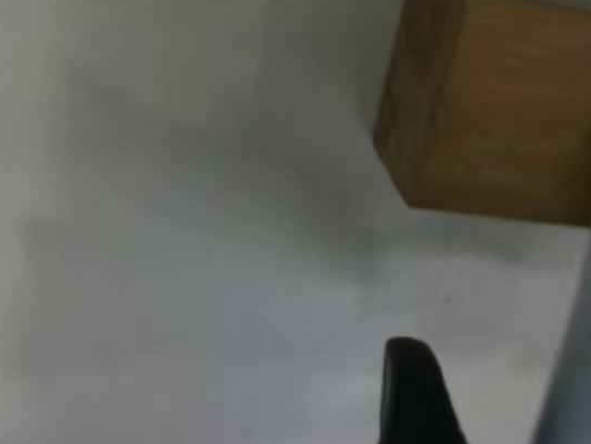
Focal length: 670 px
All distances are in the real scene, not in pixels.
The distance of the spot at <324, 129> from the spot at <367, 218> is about 2.4 centimetres.
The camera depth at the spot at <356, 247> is 16.1 centimetres.
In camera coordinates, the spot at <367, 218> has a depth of 15.8 centimetres.
